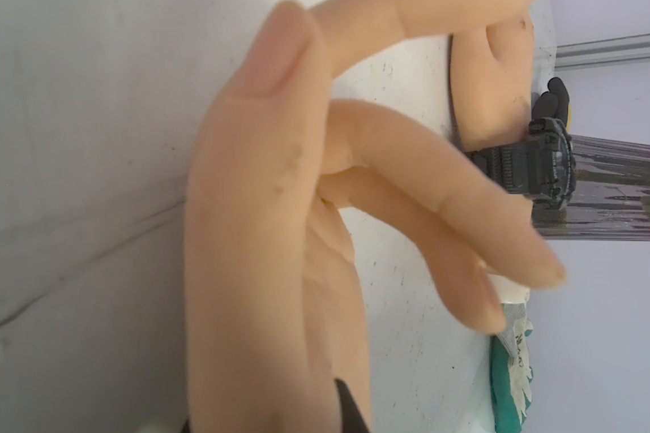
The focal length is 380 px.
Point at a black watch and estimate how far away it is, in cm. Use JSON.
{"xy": [533, 168], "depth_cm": 22.6}
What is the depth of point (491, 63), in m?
0.233
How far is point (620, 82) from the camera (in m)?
0.638
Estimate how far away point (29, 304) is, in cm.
7.5
